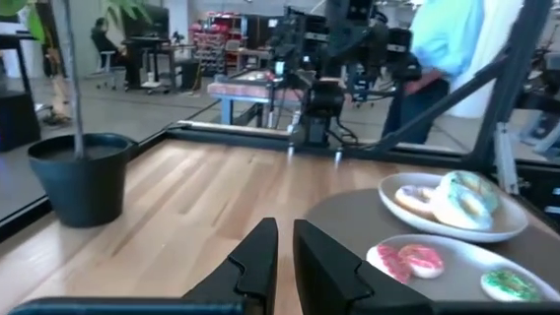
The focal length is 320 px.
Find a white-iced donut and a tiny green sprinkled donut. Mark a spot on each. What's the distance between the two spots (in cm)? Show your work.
White-iced donut: pixel (459, 210), depth ≈ 42.6 cm
Tiny green sprinkled donut: pixel (506, 285), depth ≈ 33.5 cm
Difference in the image plane ≈ 7.3 cm
Depth difference = 42.6 − 33.5 = 9.1 cm
Distance = √(difference in the image plane² + depth difference²) = √(7.3² + 9.1²) = 11.7 cm
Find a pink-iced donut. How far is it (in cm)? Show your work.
Location: (420, 256)
Opposite edges: (411, 244), (435, 276)
Apparent size = √((435 − 411)² + (276 − 244)²) = 40 px
Real size ≈ 4.4 cm
Distance from the camera = focal length × real size ÷ apparent size = 320 × 4.4 ÷ 40 = 35.2 cm
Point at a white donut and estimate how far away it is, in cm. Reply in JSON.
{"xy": [413, 196], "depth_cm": 49.6}
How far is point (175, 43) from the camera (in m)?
4.780
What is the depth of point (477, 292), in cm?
34.9
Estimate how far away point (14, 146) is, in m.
3.204
